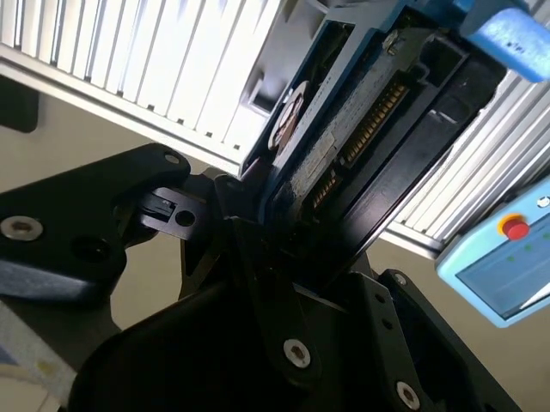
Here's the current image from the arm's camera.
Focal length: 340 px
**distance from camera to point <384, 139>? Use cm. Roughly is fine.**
9 cm.

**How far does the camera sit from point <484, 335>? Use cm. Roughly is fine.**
184 cm.

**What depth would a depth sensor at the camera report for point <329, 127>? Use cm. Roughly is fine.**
11 cm.

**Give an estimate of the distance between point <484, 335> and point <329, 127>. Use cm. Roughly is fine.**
219 cm.

